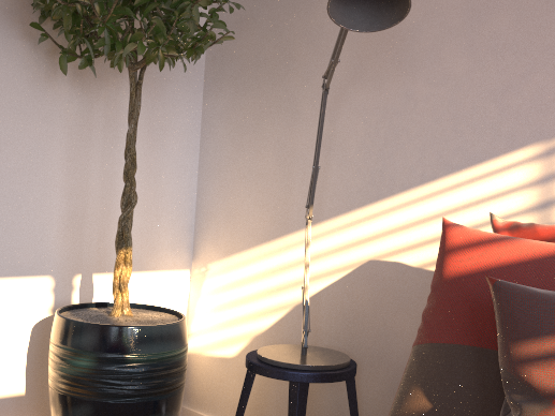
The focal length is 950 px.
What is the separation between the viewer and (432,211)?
2.83 m

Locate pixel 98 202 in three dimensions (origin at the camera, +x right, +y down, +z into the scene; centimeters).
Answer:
(-63, -2, 335)

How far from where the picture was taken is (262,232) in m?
3.38

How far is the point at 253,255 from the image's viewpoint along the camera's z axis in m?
3.41

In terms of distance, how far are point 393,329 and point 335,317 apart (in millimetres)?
248

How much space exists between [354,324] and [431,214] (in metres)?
0.46

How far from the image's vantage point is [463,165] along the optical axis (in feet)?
9.02

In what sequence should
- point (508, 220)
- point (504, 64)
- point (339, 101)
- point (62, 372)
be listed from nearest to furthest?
point (508, 220) → point (504, 64) → point (62, 372) → point (339, 101)

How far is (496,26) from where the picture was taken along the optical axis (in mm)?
2674

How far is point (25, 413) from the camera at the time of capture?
3.23 meters

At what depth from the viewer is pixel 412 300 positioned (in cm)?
288

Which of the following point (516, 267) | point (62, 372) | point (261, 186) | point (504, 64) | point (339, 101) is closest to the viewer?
point (516, 267)

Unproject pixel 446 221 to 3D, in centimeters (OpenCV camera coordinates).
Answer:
(39, 3, 218)

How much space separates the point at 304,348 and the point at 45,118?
3.86 ft

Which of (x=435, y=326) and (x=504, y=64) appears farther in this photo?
(x=504, y=64)

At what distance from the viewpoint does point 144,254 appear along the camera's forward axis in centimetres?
351

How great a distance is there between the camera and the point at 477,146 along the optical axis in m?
2.71

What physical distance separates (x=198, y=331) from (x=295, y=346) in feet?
2.59

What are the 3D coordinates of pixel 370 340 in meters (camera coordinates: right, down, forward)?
(0.30, 0.42, 3.00)

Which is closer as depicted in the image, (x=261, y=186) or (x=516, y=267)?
(x=516, y=267)

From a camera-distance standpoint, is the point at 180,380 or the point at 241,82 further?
the point at 241,82

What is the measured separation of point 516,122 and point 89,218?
1.52 meters

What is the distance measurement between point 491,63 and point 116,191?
142cm
